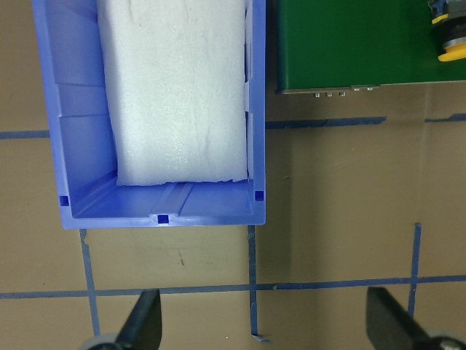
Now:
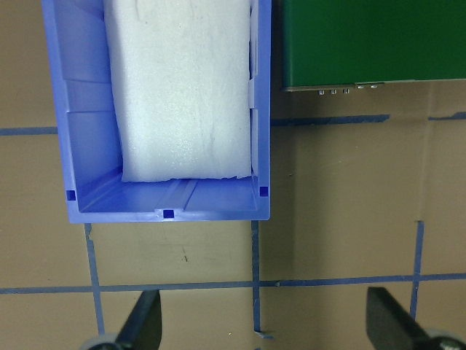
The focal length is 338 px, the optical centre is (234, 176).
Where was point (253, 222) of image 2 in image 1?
[249, 226]
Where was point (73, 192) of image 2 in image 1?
[66, 197]
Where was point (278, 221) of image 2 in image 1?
[275, 224]
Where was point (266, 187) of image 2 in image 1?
[261, 192]
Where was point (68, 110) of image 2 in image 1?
[60, 114]
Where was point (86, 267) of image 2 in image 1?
[81, 271]
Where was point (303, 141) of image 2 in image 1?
[300, 144]
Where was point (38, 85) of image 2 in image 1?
[31, 88]
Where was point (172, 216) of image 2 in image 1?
[167, 221]
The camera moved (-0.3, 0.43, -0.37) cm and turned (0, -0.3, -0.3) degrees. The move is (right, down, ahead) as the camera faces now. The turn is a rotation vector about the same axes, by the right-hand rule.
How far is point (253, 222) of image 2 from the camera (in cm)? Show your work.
Same point in image 1: (249, 226)
Lens distortion: small
Corrected for the turn = (249, 226) rotated by (0, 0.3, 0.3) degrees = (251, 226)
Disparity in y = 226 - 222 = 4 px, too small to triangulate
Depth by eye ≈ 48.8 cm
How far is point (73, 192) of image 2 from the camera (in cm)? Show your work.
Same point in image 1: (66, 197)
Lens distortion: small
Corrected for the turn = (66, 197) rotated by (0, 0.3, 0.3) degrees = (68, 196)
Disparity in x = 68 - 73 = -5 px, too small to triangulate
Depth by eye ≈ 33.3 cm
